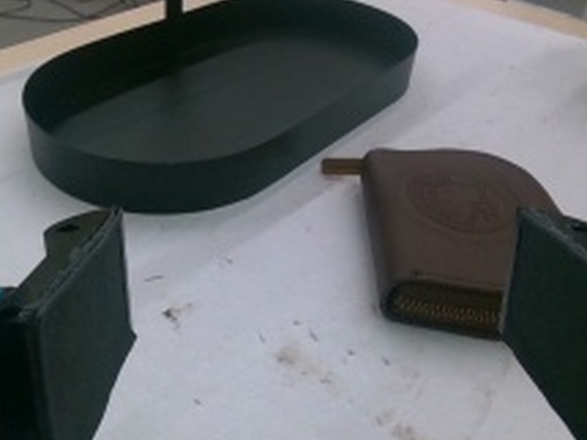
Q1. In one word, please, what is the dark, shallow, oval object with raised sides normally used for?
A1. Holding

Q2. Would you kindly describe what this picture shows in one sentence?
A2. A dark oval tray and a brown zipped pouch rest on a marked white surface, with two dark gripper fingers at the sides.

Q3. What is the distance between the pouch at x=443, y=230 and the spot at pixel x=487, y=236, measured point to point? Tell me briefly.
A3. Roughly 1.9 centimetres in a straight line.

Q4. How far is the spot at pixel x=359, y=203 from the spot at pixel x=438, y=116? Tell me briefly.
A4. About 12.6 centimetres apart.

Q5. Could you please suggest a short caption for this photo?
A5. Brown zip pouch beside dark tray

